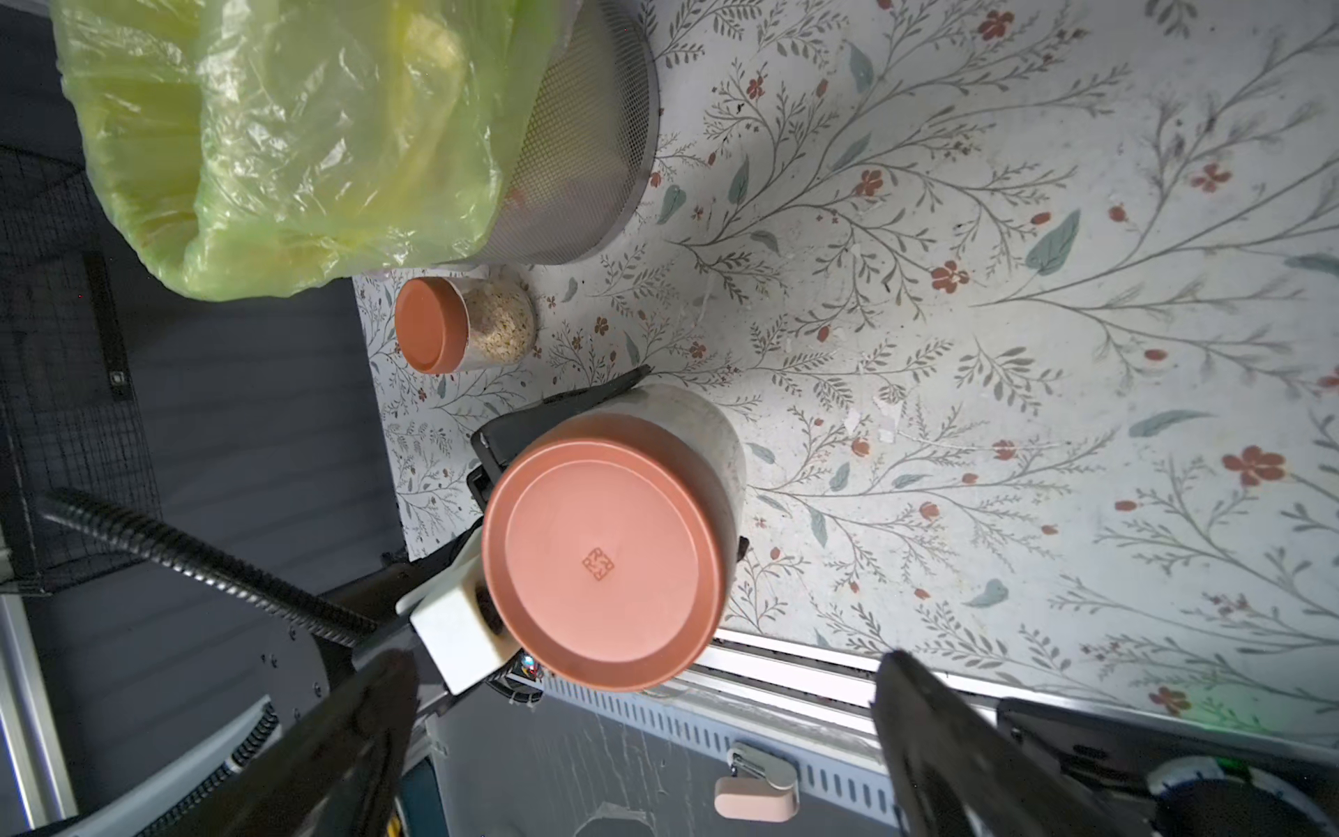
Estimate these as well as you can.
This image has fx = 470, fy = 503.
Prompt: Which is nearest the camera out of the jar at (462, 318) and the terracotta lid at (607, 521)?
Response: The terracotta lid

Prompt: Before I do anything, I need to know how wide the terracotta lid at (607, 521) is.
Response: Approx. 7.7cm

